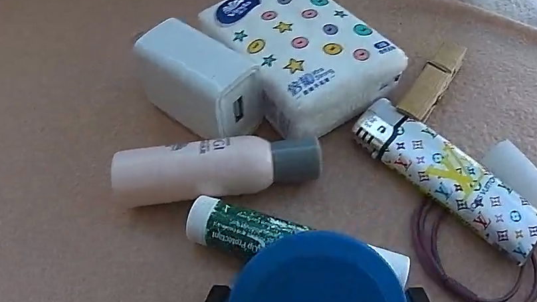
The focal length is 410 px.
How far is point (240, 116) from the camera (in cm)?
15.0
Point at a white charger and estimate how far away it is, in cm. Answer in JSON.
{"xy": [195, 76], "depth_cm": 13.6}
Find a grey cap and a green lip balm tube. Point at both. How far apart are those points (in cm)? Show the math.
Grey cap: pixel (297, 161), depth ≈ 14.2 cm
Green lip balm tube: pixel (241, 226), depth ≈ 12.5 cm
Offset across the image ≈ 2.7 cm
Depth offset = 14.2 - 12.5 = 1.7 cm
Total distance = sqrt(offset across the image^2 + depth offset^2) = sqrt(2.7^2 + 1.7^2) = 3.2 cm
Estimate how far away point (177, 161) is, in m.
0.134
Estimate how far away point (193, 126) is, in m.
0.155
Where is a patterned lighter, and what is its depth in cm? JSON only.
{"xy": [454, 183], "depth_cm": 14.1}
